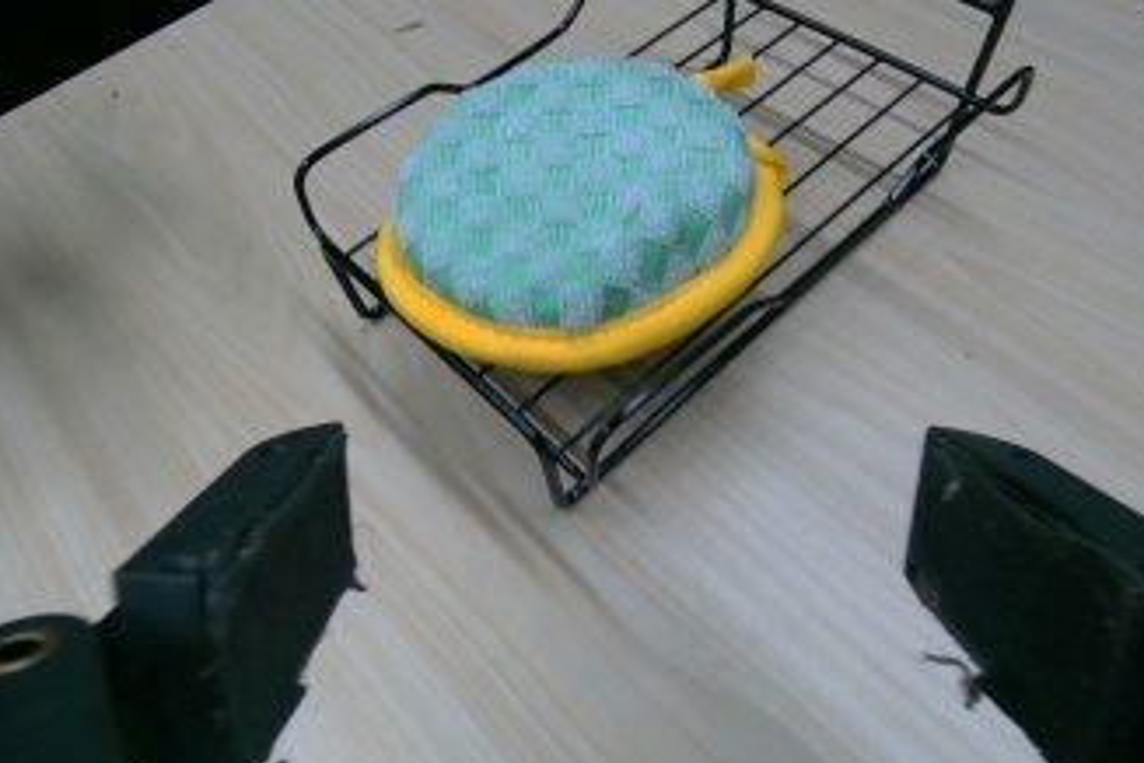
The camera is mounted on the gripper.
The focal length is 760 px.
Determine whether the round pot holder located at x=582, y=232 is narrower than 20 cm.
yes
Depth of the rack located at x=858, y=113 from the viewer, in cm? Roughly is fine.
31
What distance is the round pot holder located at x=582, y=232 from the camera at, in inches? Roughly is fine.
8
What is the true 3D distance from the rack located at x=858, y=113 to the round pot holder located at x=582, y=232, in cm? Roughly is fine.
17
